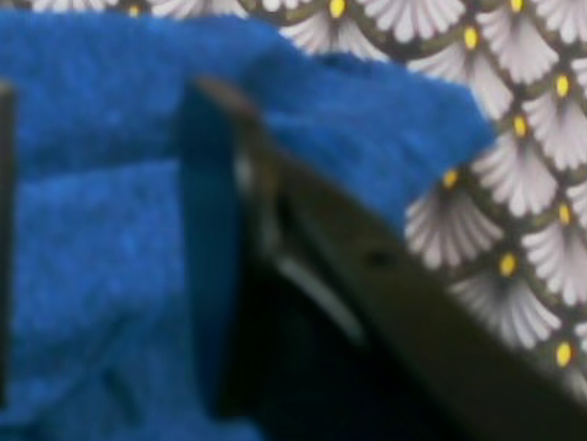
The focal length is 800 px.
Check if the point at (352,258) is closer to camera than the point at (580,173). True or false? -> true
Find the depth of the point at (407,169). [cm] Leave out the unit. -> 18.7
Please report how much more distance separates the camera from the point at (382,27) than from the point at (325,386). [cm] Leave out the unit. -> 15.0
